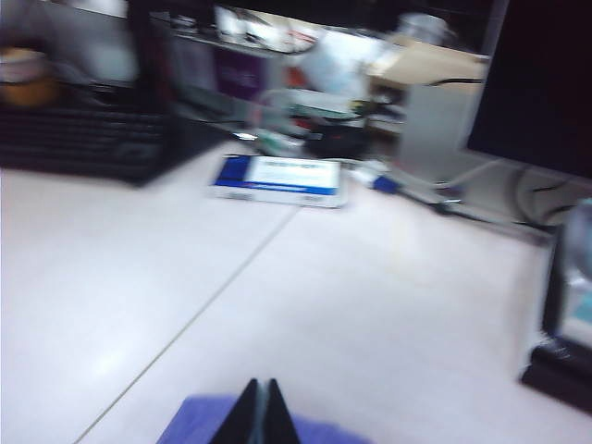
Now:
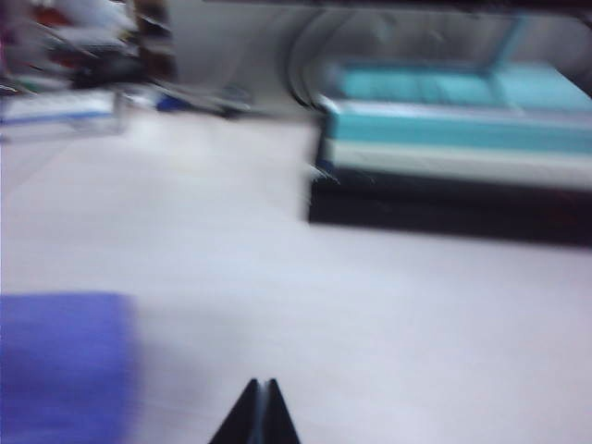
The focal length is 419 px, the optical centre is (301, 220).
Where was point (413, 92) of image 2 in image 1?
out of view
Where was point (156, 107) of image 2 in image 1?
[373, 184]
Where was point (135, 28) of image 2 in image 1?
[366, 97]
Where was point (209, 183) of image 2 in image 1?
[419, 295]
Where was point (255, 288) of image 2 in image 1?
out of view
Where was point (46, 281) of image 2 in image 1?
[284, 372]
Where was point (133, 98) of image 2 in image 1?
[354, 171]
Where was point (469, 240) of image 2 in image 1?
out of view
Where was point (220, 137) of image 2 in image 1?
[430, 235]
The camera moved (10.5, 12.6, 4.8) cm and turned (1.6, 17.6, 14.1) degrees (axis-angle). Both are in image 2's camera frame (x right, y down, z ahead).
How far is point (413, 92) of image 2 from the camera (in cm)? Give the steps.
In image 1: out of view, so can't triangulate
Depth ≈ 43.0 cm
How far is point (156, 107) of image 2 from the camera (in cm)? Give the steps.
In image 1: (373, 184)
Lens distortion: small
With the camera's turn undone = (373, 184) rotated by (-1.6, -17.6, -14.1) degrees = (235, 195)
Shift in y = 195 - 107 = 88 px
Pixels from centre = 195 - 220 = -25 px
Depth = (focal length · move down - pixels from centre · move ahead) / shift = (419 · 12.6 - (-25) · 4.8) / 88 = (5279.4 - (-120)) / 88 = 5399.4 / 88 = 61.4 cm
